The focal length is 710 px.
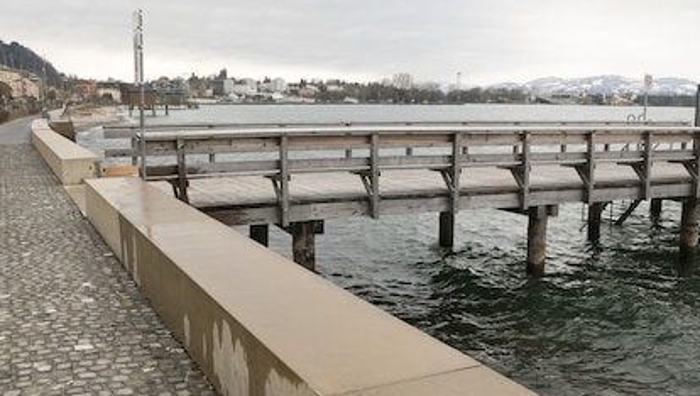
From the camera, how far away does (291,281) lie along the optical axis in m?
5.06

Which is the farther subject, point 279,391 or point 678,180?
point 678,180

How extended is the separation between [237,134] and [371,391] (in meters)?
7.82

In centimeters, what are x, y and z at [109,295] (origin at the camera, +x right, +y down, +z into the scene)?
(-232, 93, 672)

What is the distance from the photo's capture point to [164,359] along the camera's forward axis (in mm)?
5114

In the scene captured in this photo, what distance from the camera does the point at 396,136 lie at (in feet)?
38.7

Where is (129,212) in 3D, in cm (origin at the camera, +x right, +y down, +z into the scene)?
(-245, 16, 780)

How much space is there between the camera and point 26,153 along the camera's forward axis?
79.5ft

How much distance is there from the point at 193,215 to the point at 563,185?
27.8 ft

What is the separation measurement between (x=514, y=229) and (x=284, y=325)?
16.6 m

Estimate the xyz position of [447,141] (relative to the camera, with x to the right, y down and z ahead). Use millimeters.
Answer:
(1631, -948, 12023)

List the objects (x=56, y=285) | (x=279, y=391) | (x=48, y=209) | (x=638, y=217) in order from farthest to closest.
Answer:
(x=638, y=217)
(x=48, y=209)
(x=56, y=285)
(x=279, y=391)

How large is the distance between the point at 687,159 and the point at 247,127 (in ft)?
30.0

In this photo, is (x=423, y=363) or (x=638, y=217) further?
(x=638, y=217)

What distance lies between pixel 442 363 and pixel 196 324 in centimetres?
208

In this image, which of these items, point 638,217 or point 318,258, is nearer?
point 318,258

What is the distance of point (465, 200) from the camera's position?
12604mm

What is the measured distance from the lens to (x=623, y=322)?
11.3m

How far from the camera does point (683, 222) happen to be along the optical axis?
16.2m

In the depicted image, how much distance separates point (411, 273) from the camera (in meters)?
14.5

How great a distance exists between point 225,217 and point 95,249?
101 inches

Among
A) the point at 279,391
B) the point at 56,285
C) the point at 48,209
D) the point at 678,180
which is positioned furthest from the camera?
the point at 678,180

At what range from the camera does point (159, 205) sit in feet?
27.2
